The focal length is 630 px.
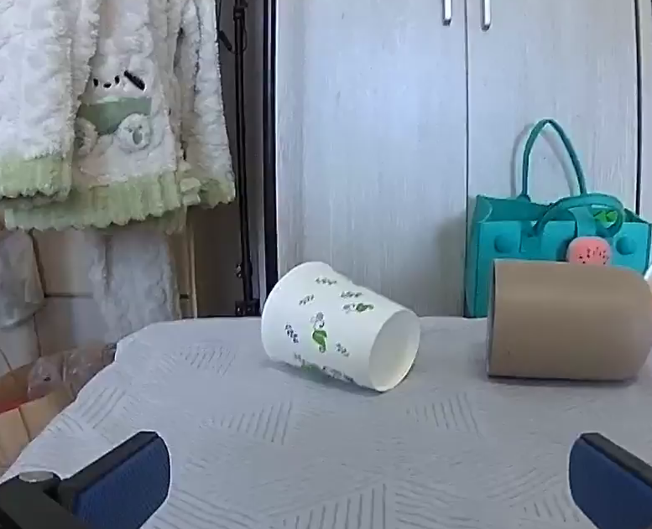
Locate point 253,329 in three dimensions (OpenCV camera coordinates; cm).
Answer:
(-5.7, 5.0, 48.8)

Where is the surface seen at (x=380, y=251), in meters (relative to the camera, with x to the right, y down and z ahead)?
(0.096, -0.023, 1.105)

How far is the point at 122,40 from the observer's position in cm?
73.3

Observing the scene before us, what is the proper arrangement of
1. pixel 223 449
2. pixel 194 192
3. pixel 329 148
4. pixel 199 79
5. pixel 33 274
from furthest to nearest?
pixel 33 274 → pixel 329 148 → pixel 199 79 → pixel 194 192 → pixel 223 449

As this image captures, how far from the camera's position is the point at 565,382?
0.375 meters

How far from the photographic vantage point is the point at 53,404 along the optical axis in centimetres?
92.7

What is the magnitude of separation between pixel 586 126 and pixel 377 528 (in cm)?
103.2

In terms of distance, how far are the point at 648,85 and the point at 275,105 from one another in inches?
27.94

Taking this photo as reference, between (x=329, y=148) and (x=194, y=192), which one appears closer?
(x=194, y=192)

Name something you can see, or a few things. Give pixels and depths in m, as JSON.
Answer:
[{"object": "table", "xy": [355, 445], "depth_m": 0.300}]

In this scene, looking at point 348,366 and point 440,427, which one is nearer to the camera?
point 440,427

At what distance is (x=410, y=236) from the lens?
3.613 feet

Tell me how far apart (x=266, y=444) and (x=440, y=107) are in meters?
0.878

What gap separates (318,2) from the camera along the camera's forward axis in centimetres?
102.8

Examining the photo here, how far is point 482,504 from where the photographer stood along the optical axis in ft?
0.793

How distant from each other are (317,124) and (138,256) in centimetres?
38.6

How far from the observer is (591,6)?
3.402 ft

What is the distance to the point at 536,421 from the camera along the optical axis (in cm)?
32.1
